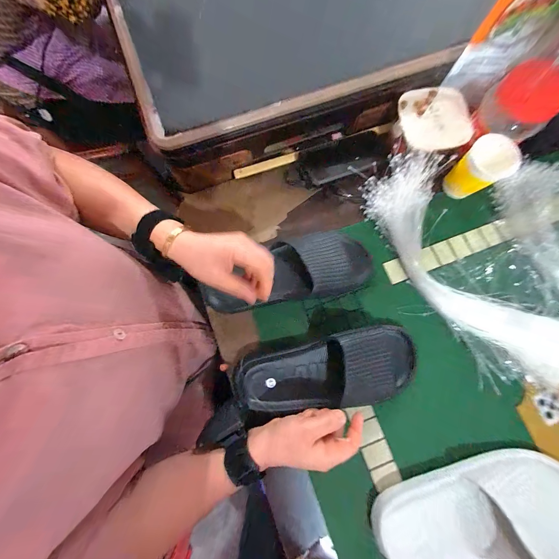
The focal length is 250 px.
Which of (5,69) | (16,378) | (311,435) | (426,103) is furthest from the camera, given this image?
(5,69)

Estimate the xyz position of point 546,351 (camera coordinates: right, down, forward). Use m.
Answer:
(0.396, 0.107, 0.367)

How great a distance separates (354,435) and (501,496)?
7.78 inches

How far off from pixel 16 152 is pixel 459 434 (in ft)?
2.13

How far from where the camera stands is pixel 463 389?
0.38 metres

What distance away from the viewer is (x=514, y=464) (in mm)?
337

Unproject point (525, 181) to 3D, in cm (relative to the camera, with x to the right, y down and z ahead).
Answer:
(43.0, -17.2, 43.3)

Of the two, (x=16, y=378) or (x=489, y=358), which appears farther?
(x=489, y=358)

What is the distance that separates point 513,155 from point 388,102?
0.21 meters

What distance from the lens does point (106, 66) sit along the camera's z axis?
65.2 centimetres

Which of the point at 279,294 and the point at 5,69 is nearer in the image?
the point at 279,294

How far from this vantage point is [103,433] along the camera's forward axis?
0.723 feet

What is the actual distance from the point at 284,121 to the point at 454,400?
19.80 inches

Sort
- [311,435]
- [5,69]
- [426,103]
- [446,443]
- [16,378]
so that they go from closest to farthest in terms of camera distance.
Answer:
[16,378] < [311,435] < [446,443] < [426,103] < [5,69]

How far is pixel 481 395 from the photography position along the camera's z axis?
0.38 meters

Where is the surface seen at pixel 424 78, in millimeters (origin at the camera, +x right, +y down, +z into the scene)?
(239, -332, 408)

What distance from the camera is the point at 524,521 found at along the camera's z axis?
0.960ft

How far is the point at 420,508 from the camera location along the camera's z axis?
32.5 cm

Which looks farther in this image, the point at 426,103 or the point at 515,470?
the point at 426,103

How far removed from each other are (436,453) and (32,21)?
107.7 cm

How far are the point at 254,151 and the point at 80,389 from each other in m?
0.40

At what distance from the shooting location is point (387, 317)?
40.0cm

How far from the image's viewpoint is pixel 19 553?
0.16 m
